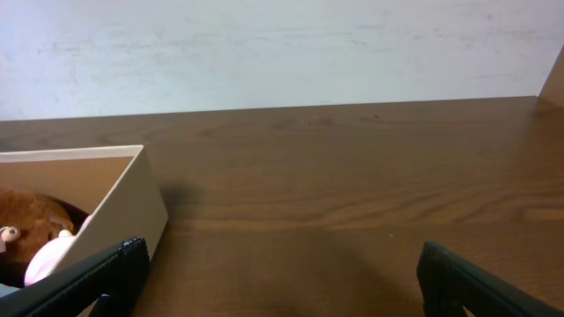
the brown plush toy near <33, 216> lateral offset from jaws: 22.7cm left.
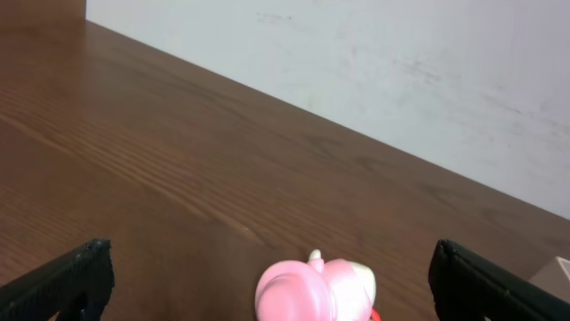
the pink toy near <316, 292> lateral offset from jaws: 3.4cm right.
